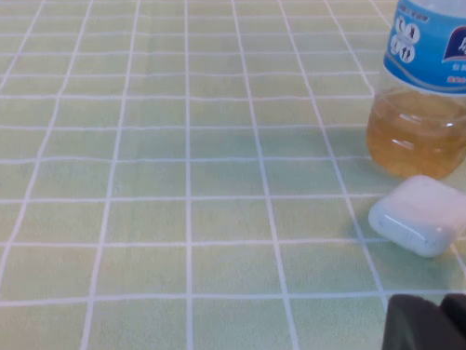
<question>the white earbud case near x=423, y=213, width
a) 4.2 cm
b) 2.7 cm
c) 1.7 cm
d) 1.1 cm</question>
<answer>a</answer>
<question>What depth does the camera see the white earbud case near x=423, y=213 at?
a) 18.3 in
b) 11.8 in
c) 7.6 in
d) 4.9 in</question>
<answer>b</answer>
